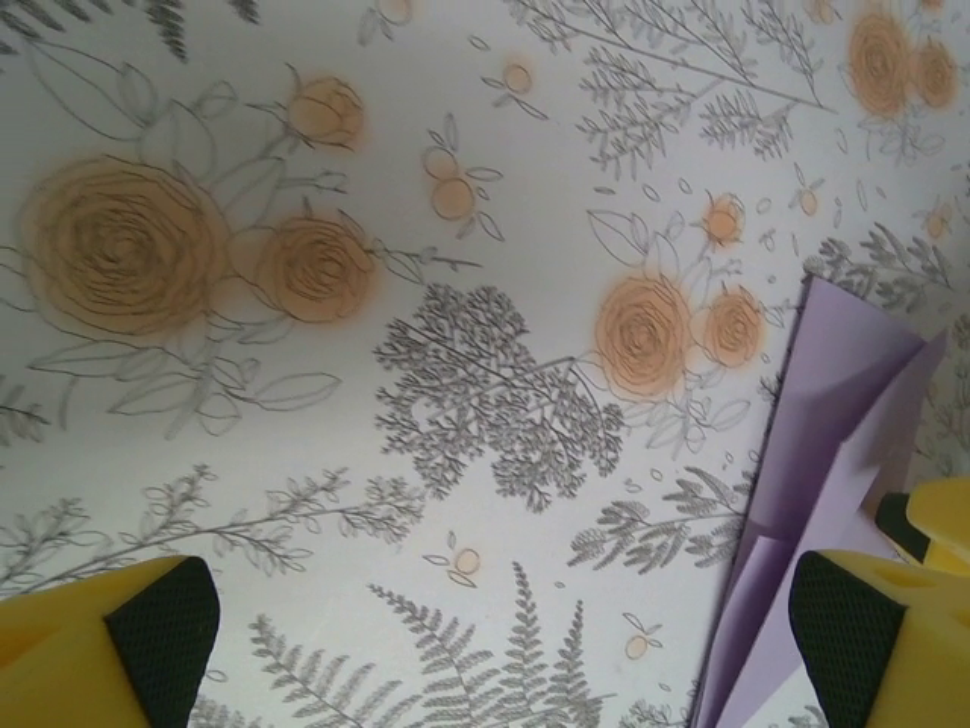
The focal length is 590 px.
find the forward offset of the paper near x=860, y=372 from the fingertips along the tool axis approx. 0.153m
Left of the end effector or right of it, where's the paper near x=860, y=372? right
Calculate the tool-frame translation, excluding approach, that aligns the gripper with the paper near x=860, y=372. 0.154m right; 0.039m down
